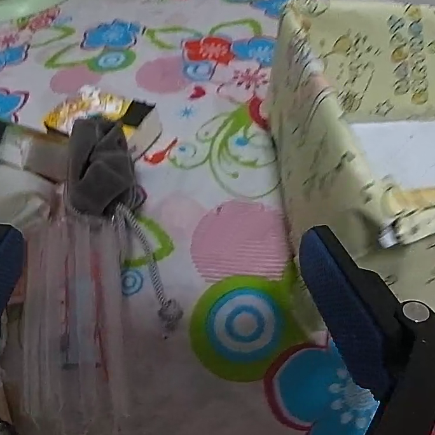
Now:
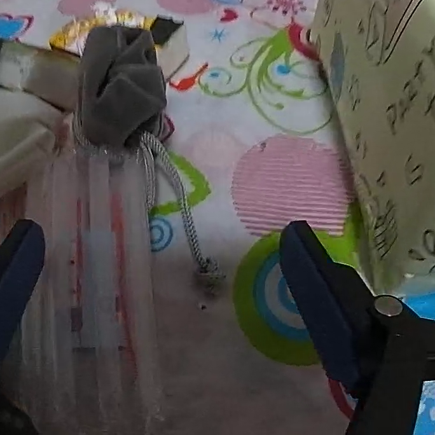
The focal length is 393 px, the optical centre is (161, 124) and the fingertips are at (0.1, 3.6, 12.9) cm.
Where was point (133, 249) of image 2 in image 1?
[108, 293]
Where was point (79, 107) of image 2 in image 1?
[67, 183]
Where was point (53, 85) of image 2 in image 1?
[47, 163]
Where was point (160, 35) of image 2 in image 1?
[135, 118]
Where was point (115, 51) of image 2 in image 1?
[94, 140]
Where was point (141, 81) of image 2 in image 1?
[114, 165]
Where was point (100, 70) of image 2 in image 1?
[83, 156]
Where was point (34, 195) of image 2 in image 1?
[33, 252]
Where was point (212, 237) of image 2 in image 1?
[173, 284]
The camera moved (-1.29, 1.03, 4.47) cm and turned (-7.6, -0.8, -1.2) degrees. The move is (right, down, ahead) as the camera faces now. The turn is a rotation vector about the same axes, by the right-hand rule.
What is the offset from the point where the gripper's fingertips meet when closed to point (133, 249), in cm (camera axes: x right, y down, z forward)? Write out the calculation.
In image 1: (108, 293)
Lens distortion: too large to triangulate
Estimated depth ≈ 12.7 cm
Right of the camera ≈ -0.9 cm
Down from the camera ≈ 4.2 cm
Offset = (right, down, depth) - fingertips = (-0.9, 4.2, 12.7) - (0.1, 3.6, 12.9) = (-1.0, 0.6, -0.2) cm
Between the fingers? yes
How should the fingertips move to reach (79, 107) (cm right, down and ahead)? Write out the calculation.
In image 1: (67, 183)
Lens distortion: too large to triangulate
Estimated depth ≈ 16.2 cm
Right of the camera = (x - centre x) · depth / focal length = (79 - 161) · 16.2 / 393 = -3.4 cm
Down from the camera = (y - centre y) · depth / focal length = (107 - 124) · 16.2 / 393 = -0.7 cm
Offset = (right, down, depth) - fingertips = (-3.4, -0.7, 16.2) - (0.1, 3.6, 12.9) = (-3.5, -4.3, 3.3) cm
Between the fingers? no
